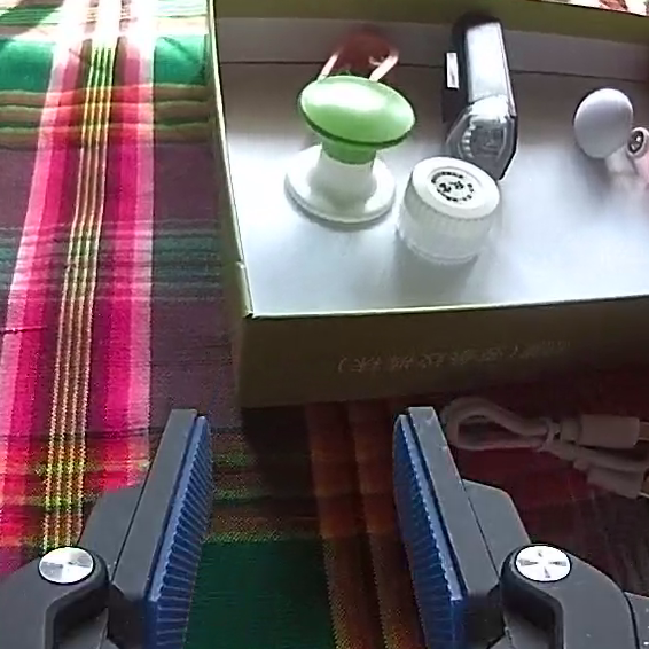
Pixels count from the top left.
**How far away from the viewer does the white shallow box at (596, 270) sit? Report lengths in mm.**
I'd say 210 millimeters.

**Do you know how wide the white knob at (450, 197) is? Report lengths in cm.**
Maybe 3 centimeters.

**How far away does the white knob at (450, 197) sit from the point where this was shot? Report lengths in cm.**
I'd estimate 19 centimeters.

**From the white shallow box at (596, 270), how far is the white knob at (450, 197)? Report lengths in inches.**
Around 2 inches, point to point.

